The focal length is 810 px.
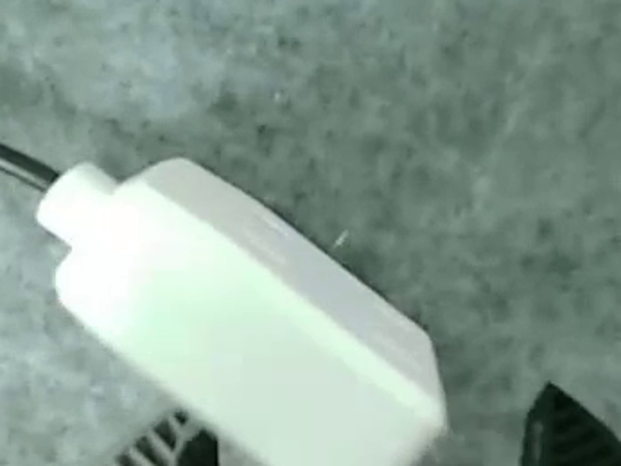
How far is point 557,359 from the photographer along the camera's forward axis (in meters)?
0.144

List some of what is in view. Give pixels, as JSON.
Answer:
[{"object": "white block", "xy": [248, 350]}]

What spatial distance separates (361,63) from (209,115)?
2.5cm

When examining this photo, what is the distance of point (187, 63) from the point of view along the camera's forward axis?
0.419ft

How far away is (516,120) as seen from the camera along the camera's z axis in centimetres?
13.0

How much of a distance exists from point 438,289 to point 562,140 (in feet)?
0.103

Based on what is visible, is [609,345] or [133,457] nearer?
[133,457]

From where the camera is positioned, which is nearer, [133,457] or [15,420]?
[133,457]

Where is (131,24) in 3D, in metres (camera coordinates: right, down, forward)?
(-0.027, -0.032, 0.126)

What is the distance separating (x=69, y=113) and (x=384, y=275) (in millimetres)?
58

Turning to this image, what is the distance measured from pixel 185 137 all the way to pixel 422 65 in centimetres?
3.9

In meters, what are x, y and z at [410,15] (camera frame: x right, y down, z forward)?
(0.015, -0.033, 0.124)

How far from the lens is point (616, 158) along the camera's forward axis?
0.132 meters

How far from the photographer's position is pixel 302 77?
12.8 centimetres

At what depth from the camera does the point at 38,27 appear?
0.411 feet

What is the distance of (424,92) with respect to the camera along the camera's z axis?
0.129 m

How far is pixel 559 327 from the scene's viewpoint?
0.142 meters

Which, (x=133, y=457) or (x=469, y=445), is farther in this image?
(x=469, y=445)
